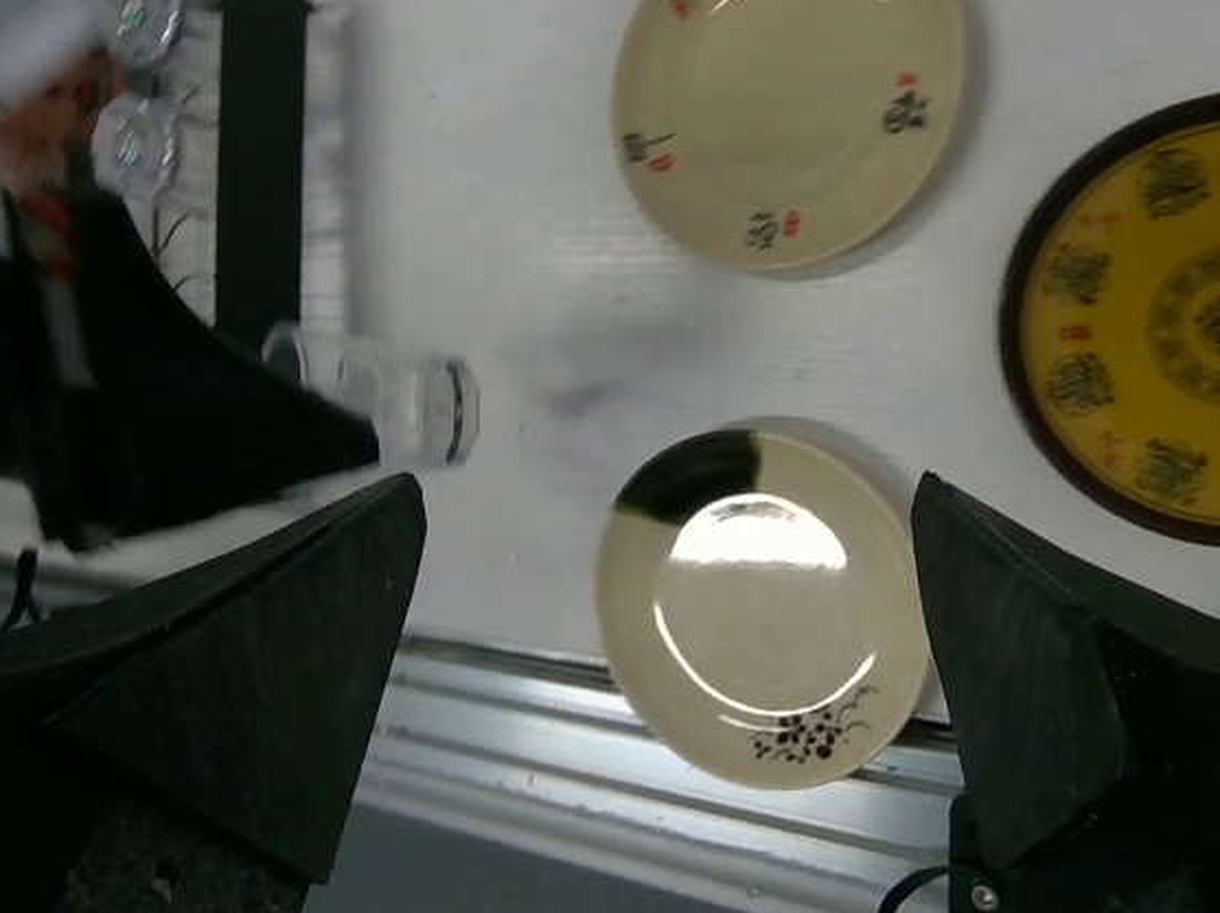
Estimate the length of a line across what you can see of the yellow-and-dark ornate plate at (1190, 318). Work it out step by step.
True size ≈ 14.9 cm
Opposite edges: (1189, 103), (1189, 539)
Size in pixels = 539 - 103 = 436 px
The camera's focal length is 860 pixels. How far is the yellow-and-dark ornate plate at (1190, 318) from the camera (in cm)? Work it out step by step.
Distance from the camera = focal length × true size / size in pixels = 860 × 14.9 / 436 = 29.4 cm
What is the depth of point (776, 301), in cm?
36.9
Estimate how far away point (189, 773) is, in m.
0.083
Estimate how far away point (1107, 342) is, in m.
0.310
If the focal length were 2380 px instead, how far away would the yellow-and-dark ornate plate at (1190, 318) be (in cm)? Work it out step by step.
Distance from the camera = focal length × true size / size in pixels = 2380 × 14.9 / 436 = 81.3 cm
